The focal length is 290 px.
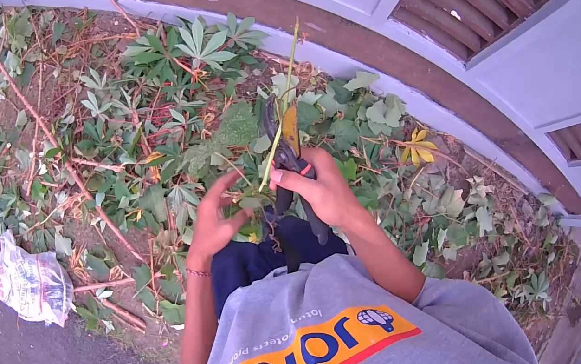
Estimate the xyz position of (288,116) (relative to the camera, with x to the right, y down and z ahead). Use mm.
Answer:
(-1, -67, 290)

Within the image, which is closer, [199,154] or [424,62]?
[199,154]

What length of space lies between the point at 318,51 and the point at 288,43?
14.9 centimetres

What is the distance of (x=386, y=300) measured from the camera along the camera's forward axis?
0.998 feet

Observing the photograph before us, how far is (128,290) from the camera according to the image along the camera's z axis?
1.264 meters

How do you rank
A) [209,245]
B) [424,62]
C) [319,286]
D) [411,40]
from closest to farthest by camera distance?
[319,286] < [209,245] < [411,40] < [424,62]

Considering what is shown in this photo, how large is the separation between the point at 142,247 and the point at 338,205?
1303mm

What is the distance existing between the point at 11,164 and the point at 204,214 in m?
1.774

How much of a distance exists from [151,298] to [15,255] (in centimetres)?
90.2

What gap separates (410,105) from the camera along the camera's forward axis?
139.0 centimetres

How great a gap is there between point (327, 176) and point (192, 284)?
10.17 inches

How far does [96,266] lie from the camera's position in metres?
1.222

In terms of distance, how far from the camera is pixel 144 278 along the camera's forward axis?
1.201 meters

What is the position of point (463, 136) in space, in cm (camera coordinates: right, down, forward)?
(100.9, -25.4, 141.3)

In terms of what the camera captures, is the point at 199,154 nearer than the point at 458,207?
Yes

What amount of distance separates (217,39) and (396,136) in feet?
3.309

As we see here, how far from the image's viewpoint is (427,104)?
131.0cm

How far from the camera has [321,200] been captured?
0.304m

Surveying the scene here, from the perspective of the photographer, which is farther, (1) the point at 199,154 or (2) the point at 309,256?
(2) the point at 309,256

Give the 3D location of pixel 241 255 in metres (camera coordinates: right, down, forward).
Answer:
(-0.108, 0.166, 0.626)

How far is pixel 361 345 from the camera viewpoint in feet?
0.723

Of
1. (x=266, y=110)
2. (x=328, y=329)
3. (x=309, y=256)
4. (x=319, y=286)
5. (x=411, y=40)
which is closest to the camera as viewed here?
(x=328, y=329)

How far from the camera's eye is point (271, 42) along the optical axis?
1.263 metres
